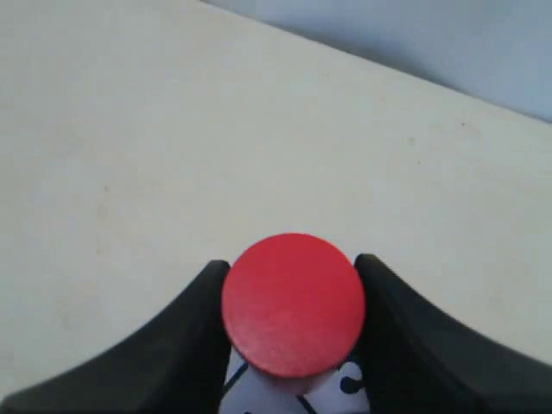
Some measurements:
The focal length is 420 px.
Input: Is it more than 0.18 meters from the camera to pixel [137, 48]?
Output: Yes.
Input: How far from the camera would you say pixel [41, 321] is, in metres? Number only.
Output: 0.188
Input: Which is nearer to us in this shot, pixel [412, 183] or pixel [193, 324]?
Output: pixel [193, 324]
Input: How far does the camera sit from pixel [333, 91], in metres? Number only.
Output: 0.256
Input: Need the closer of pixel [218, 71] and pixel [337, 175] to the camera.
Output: pixel [337, 175]
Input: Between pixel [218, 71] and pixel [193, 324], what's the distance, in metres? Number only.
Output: 0.212
